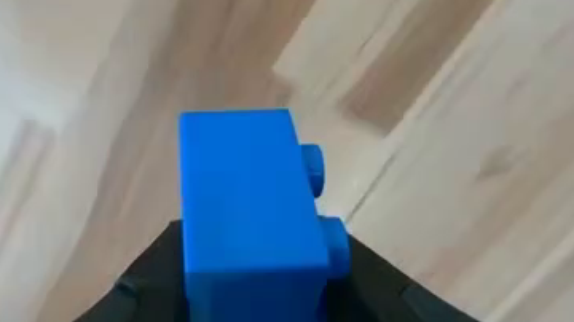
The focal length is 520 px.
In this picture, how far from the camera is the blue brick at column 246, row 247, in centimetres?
7.4 cm.

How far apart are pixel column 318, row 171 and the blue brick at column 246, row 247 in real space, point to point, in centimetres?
2.1 cm or so.

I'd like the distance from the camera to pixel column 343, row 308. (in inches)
It's about 3.1 in away.

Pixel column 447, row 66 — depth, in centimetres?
I'd say 16.4 cm.

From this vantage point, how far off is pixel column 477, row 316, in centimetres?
It's 21.5 cm away.

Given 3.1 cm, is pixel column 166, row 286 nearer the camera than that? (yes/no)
No.

